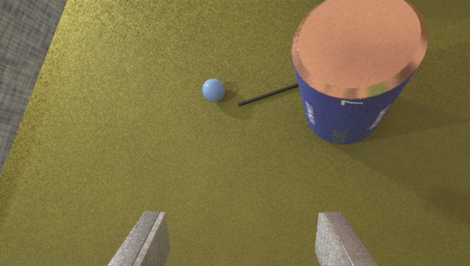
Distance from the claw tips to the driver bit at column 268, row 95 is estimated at 0.191 metres.
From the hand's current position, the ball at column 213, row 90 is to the left.
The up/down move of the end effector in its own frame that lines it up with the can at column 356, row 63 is 0.061 metres up.
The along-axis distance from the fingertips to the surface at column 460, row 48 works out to 0.156 metres.
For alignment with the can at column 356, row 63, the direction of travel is right.
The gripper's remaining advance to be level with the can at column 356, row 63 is 0.052 metres.
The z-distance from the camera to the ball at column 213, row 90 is 0.268 metres.
